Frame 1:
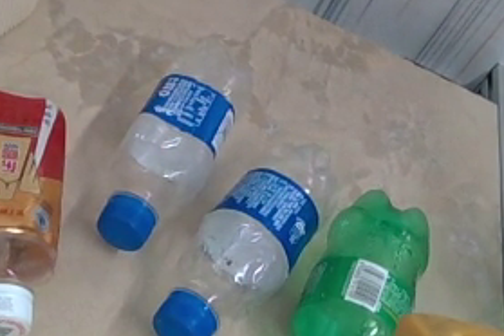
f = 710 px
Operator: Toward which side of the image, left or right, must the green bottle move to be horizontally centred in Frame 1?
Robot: Left.
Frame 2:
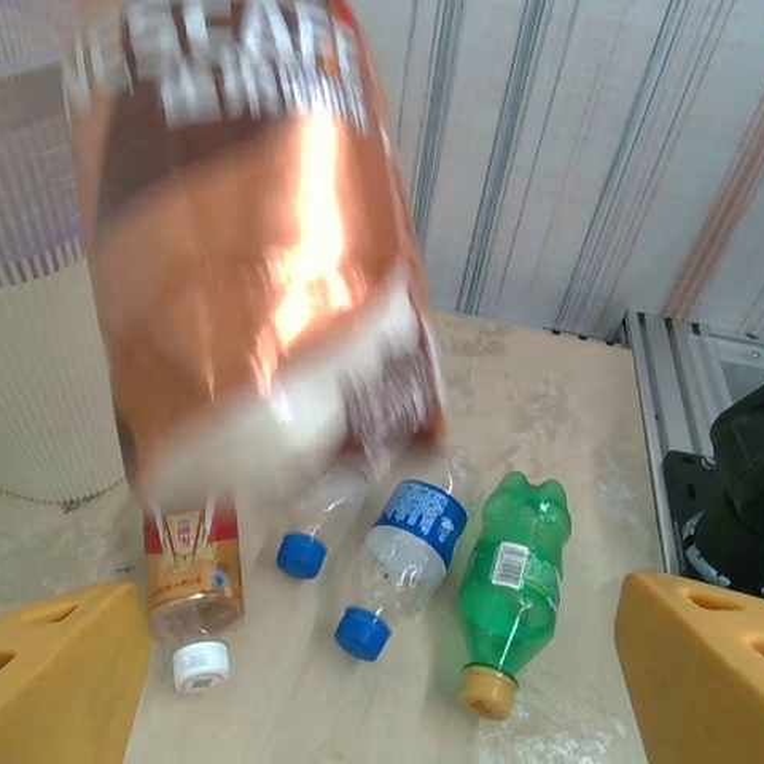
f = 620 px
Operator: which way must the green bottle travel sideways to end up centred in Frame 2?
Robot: Left.
